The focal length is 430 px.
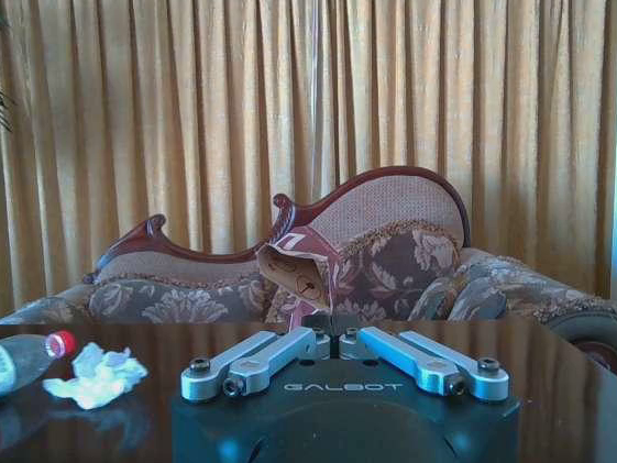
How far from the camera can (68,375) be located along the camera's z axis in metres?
0.55

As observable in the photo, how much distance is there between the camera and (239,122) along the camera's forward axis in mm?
2372

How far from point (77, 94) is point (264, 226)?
1.28 meters

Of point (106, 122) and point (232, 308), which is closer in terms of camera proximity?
point (232, 308)

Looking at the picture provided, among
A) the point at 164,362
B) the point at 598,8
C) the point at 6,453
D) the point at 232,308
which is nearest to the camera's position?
the point at 6,453

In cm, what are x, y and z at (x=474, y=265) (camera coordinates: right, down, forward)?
(60.5, 12.4, 156.7)

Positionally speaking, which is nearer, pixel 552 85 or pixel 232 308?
pixel 232 308

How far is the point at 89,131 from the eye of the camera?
2.40 metres

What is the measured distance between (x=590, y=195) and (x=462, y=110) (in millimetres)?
855

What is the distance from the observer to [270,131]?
2372mm

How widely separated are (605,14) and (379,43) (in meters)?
1.20

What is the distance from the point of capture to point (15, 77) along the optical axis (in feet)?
7.74

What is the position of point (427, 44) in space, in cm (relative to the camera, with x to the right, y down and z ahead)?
(65.2, -102.7, 233.0)

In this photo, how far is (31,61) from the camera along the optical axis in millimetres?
2346

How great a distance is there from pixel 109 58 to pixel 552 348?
8.306ft

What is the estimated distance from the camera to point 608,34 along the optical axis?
2263mm

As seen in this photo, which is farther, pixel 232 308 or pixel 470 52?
pixel 470 52

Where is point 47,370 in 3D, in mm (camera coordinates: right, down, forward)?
(-339, 181, 558)

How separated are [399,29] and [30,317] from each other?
7.191 ft

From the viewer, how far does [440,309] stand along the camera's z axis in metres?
1.25

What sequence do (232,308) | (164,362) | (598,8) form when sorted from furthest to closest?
(598,8)
(232,308)
(164,362)

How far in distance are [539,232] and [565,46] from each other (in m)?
1.03

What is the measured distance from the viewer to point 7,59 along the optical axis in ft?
7.71
